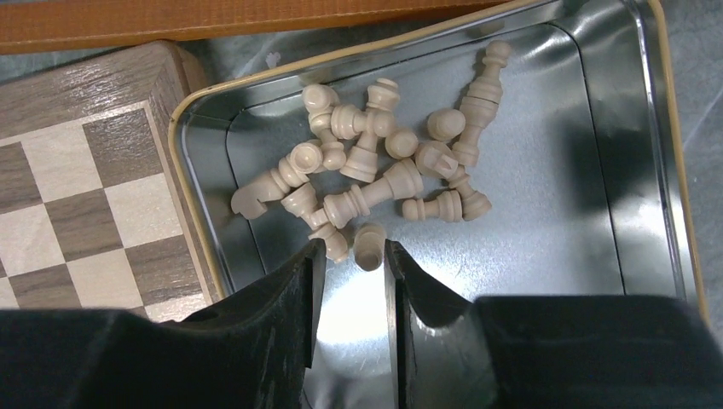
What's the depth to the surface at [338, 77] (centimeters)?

17.6 cm

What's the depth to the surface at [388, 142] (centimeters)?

16.6 cm

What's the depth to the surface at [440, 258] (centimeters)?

19.7 cm

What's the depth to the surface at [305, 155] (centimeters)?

16.0 cm

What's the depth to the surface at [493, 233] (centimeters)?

19.4 cm

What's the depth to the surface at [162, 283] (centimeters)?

17.8 cm

